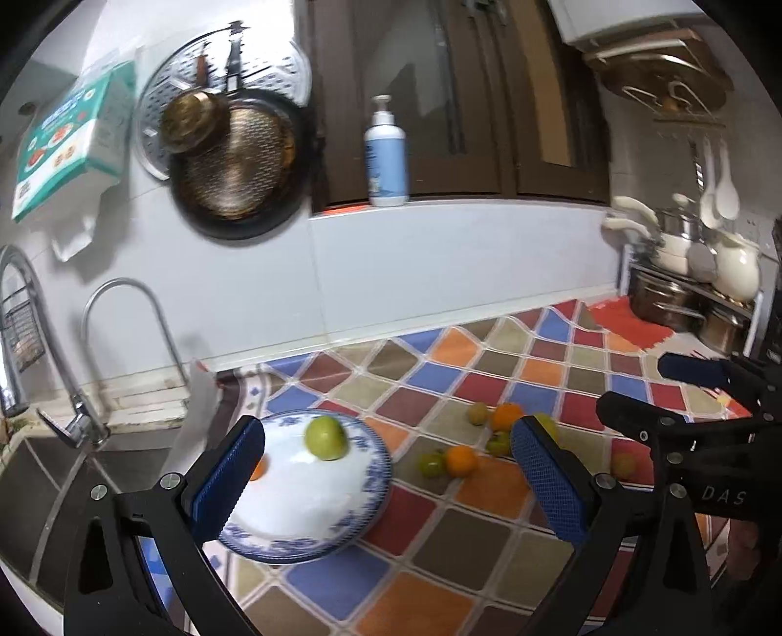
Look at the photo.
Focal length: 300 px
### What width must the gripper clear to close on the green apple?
4.8 cm

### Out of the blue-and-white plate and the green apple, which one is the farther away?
the green apple

